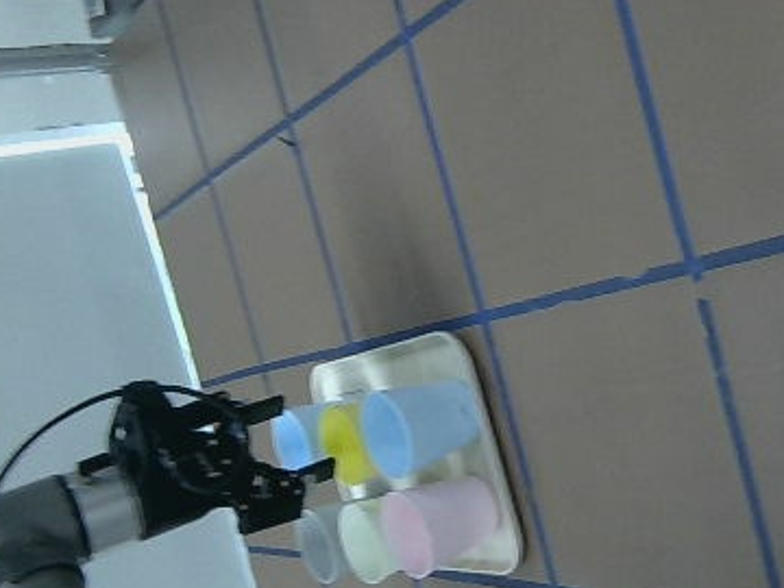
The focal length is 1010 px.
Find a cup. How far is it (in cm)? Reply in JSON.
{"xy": [436, 521], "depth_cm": 84.2}
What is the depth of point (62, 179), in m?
2.28
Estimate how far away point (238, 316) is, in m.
1.25
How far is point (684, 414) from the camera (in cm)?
68.2
